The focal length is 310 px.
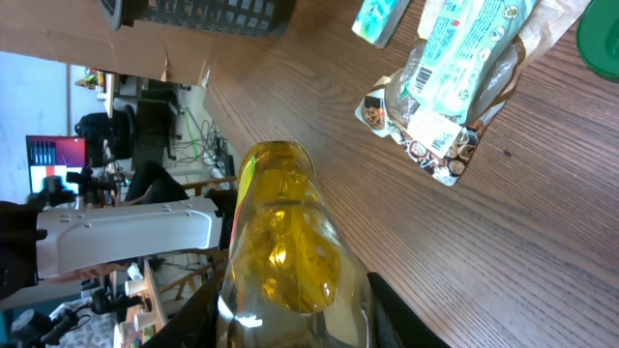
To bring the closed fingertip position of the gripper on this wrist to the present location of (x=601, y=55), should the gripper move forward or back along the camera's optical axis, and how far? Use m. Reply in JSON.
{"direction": "forward", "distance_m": 0.094}

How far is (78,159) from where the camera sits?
2.52m

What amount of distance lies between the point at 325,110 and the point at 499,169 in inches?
10.82

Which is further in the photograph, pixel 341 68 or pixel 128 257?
pixel 341 68

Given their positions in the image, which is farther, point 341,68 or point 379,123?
point 341,68

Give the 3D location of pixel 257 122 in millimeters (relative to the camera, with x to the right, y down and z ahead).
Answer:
(-106, -109, 681)

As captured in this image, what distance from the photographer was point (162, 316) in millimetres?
1460

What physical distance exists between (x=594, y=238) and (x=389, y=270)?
217mm

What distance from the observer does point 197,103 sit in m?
3.27

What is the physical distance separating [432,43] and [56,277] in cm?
46.9

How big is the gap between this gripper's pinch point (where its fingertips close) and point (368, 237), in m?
0.36

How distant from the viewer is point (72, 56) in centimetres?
71.0

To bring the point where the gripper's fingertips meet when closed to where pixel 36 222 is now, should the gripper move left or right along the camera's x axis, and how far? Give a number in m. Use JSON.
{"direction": "left", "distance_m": 0.279}

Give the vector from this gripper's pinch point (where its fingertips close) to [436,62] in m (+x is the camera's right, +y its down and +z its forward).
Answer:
(0.126, -0.142, 0.208)

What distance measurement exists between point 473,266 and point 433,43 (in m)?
0.23

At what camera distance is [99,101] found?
3652mm

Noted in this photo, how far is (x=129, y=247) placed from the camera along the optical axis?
0.38 m

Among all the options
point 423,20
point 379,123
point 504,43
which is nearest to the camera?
point 504,43

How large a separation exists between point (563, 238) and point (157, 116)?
411.5cm

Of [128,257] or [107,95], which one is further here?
[107,95]

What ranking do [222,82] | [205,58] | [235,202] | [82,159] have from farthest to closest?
[82,159], [205,58], [222,82], [235,202]

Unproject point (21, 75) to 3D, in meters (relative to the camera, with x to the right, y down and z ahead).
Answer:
(-2.952, -1.002, 3.221)

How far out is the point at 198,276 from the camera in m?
3.28

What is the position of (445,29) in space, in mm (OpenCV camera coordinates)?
(134, -139, 302)

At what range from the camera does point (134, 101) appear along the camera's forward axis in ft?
11.76

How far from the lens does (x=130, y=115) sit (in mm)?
3575

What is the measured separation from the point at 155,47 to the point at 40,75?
11.773 feet
